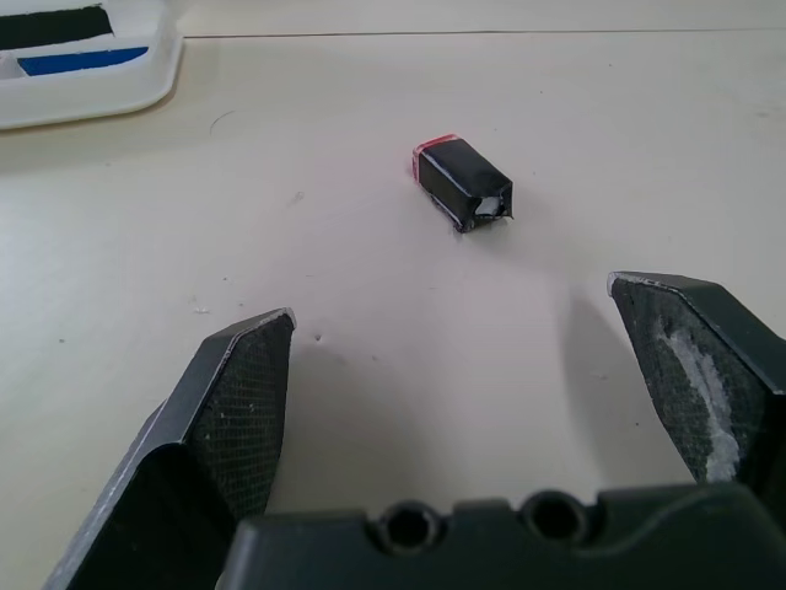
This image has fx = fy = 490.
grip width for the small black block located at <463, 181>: 0.018 metres
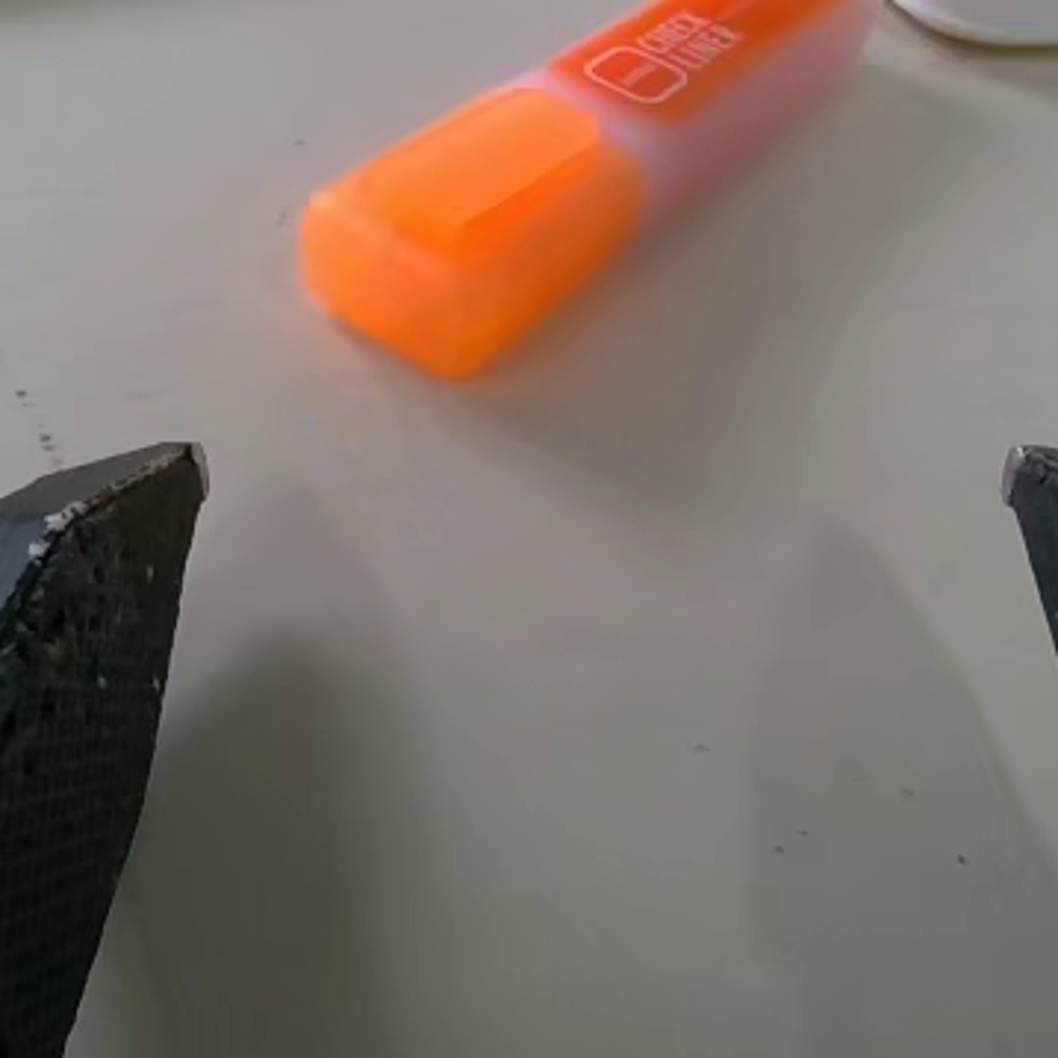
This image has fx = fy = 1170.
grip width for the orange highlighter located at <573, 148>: 0.025 metres
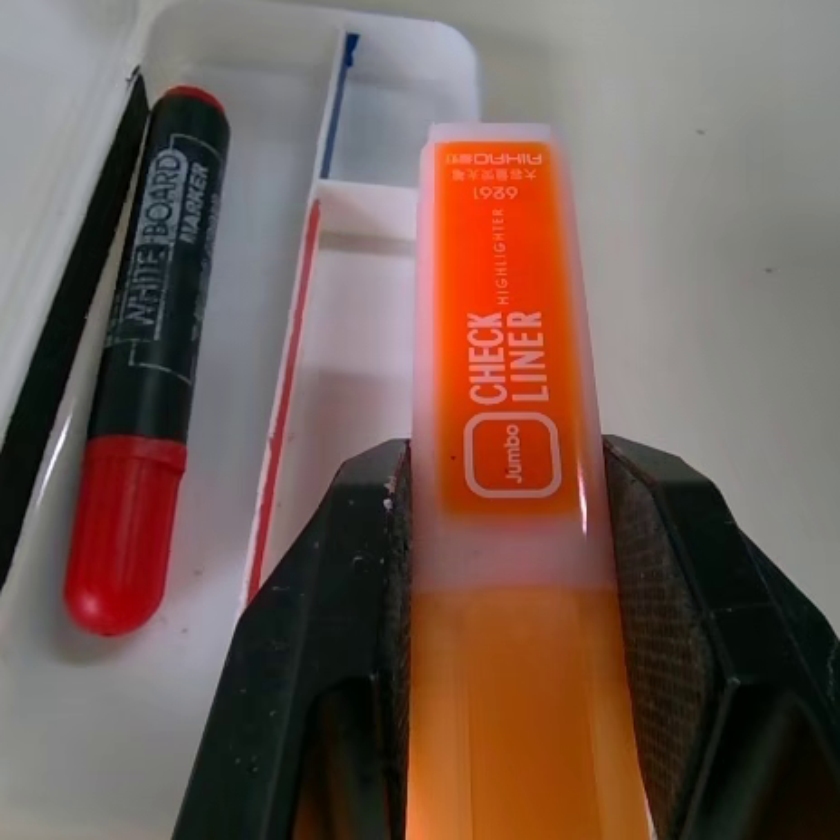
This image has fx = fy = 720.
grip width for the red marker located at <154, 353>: 0.017 metres
